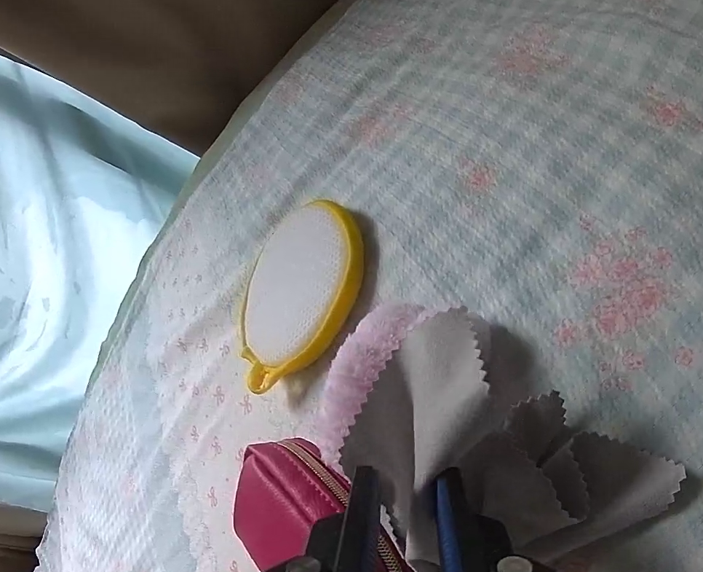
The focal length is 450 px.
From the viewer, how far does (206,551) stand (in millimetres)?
287

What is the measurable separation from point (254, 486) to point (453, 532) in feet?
0.43

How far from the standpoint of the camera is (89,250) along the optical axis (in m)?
0.85

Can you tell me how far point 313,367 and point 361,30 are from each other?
13.82 inches

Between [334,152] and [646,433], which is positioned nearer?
[646,433]

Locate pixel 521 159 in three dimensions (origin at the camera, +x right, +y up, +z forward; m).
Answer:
(0.082, 0.066, 0.207)

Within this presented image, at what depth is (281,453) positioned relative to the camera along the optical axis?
0.19 m

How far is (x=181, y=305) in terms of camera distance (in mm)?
454

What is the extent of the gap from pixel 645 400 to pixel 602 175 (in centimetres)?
10.0

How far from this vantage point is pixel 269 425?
0.28 metres

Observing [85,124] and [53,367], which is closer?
[85,124]

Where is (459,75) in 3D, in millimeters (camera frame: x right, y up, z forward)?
(66, 143, 270)

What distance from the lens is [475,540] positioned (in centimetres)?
7.7

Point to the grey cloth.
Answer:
[461,396]

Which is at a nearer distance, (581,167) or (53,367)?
(581,167)

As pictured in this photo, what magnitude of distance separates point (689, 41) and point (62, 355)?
121.2cm

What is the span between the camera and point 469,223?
216mm

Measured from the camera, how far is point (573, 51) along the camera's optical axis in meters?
0.21
